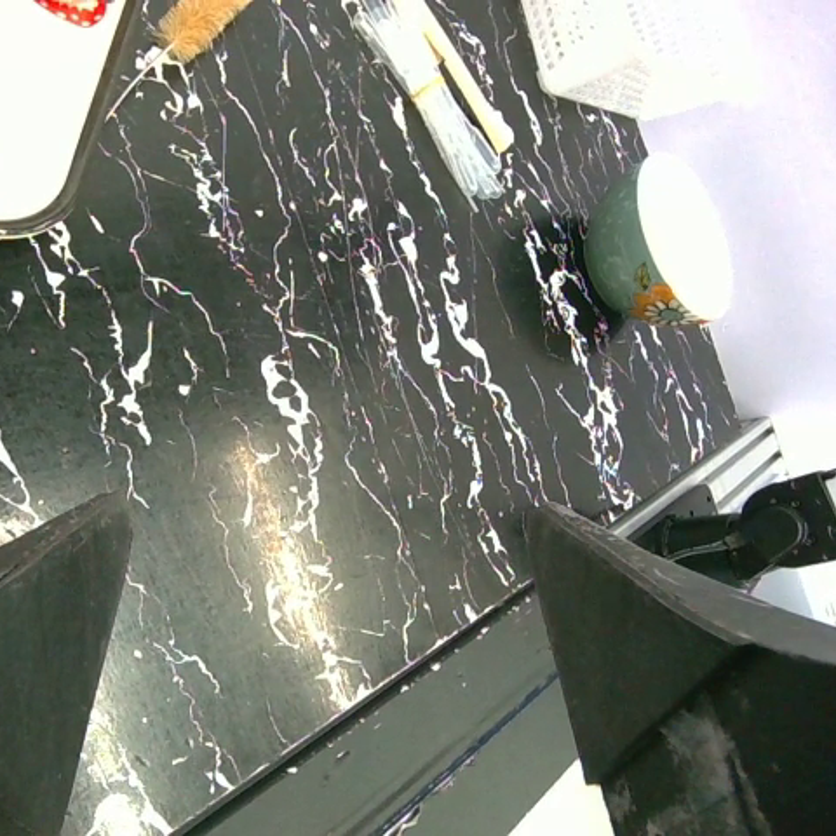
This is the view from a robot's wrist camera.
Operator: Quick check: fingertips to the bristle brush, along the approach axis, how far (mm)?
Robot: 337 millimetres in the pointing direction.
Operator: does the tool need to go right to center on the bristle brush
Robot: No
